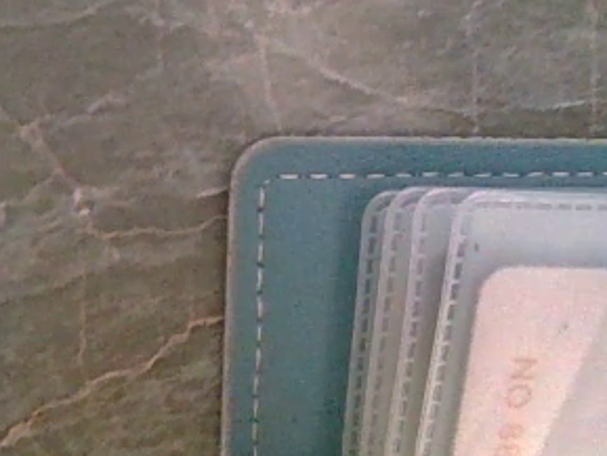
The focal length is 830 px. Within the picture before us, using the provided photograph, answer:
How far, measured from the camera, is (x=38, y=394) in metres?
0.09

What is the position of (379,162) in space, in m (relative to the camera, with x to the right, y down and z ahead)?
(0.008, -0.007, 0.088)

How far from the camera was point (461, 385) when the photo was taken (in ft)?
0.29

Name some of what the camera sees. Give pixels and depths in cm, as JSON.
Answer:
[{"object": "teal card holder", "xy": [290, 320], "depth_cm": 9.0}]

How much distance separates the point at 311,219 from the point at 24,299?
0.03 meters

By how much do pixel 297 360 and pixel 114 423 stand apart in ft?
0.07

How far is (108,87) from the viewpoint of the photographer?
79 mm

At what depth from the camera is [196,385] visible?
0.09 m

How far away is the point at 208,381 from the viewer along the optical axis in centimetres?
9.0

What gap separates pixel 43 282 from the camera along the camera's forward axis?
0.268 feet

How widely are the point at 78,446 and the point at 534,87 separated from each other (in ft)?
0.21

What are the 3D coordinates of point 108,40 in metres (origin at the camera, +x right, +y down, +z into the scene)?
(-0.019, -0.018, 0.078)

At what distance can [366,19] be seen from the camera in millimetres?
85

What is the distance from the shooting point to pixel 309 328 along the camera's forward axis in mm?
91
